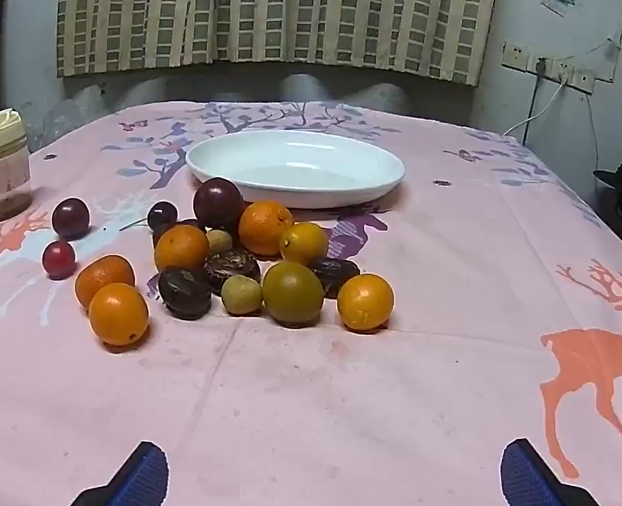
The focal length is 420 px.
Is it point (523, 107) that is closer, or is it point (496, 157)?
point (496, 157)

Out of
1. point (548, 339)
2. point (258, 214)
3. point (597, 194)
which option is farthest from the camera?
point (597, 194)

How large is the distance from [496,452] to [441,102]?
1.259 m

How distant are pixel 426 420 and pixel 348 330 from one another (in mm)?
81

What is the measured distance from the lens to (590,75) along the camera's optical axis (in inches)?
42.98

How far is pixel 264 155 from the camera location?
558 millimetres

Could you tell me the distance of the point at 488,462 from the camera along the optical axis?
17.1 centimetres

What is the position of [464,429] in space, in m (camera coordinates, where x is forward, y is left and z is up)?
(0.189, -0.079, -0.088)

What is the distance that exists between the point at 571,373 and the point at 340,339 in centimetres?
15.6

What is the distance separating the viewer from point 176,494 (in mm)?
148

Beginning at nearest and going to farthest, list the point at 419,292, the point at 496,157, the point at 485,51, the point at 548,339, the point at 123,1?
the point at 548,339
the point at 419,292
the point at 496,157
the point at 485,51
the point at 123,1

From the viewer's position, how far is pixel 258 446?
176mm

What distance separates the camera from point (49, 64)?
1.294 meters

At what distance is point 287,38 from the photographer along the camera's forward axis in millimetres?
1136

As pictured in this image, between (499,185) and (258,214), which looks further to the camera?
(499,185)

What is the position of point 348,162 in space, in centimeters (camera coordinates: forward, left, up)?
(55.2, -4.8, 12.2)

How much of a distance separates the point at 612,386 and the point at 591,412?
37 millimetres

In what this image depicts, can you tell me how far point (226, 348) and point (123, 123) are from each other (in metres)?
0.687

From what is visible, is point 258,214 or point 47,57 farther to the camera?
point 47,57

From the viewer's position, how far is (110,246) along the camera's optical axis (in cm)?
34.7

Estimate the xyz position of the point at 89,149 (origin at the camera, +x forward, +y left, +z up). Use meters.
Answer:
(0.610, 0.362, 0.184)

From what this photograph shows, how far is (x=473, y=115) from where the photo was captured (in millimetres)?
1242

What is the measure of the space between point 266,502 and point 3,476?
13.5 centimetres
